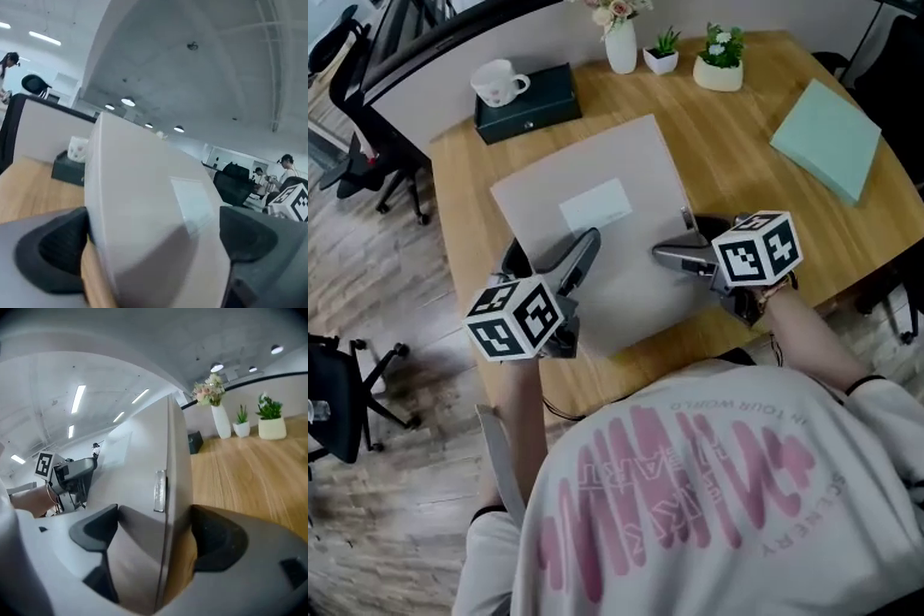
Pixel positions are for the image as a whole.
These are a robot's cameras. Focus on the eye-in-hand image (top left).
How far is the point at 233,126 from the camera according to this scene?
4.272m

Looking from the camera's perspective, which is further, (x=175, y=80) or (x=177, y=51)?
(x=175, y=80)

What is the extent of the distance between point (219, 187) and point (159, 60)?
3427mm

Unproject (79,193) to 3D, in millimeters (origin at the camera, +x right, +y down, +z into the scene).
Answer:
(-249, 132, 337)

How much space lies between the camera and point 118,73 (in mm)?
3649

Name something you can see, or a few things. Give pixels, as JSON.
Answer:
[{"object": "folder", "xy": [147, 219]}]

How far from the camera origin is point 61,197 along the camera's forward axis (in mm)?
278

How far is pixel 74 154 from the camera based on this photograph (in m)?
0.397

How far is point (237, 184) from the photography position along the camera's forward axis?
123.1 centimetres

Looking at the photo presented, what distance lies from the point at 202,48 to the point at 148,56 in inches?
58.92

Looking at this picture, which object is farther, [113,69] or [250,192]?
[113,69]

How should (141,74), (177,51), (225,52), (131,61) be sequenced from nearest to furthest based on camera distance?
(225,52), (177,51), (131,61), (141,74)

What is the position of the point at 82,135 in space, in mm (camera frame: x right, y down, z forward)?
(-326, -86, 481)

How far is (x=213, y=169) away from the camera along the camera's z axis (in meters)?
1.490

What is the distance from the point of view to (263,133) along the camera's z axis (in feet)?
10.857

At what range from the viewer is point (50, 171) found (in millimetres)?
366

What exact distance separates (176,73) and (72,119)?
356.9 centimetres

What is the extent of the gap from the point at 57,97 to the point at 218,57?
519.4cm
